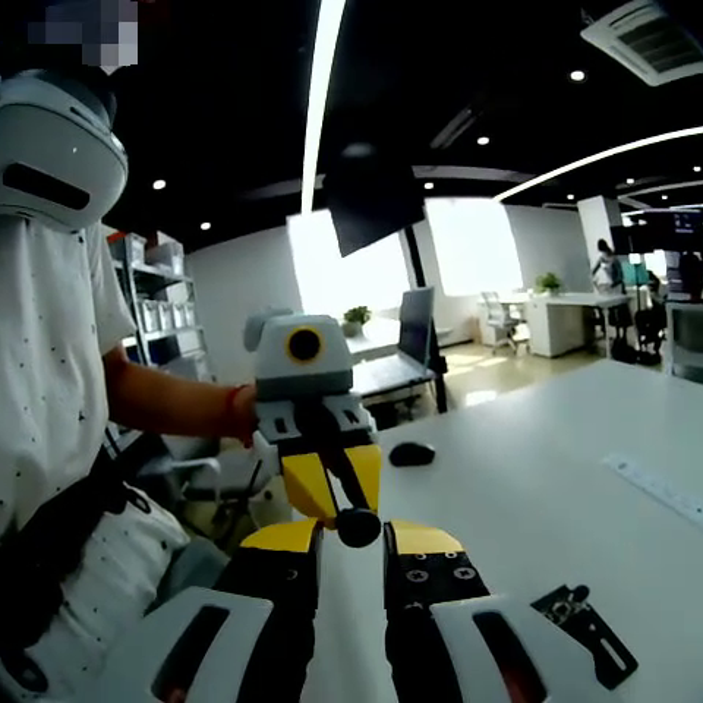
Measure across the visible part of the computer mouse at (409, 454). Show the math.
Physical size ≈ 9.3 cm
Edges: (390, 454), (434, 454)
Size in pixels = 434 - 390 = 44 px
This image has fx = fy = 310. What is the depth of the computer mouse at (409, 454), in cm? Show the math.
Distance from the camera = focal length × physical size / size in pixels = 310 × 9.3 / 44 = 65.5 cm
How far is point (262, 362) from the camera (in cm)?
23.1
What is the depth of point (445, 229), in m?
4.453
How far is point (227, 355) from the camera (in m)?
4.175
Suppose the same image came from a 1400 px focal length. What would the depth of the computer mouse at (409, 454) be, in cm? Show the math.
Distance from the camera = focal length × physical size / size in pixels = 1400 × 9.3 / 44 = 295.9 cm
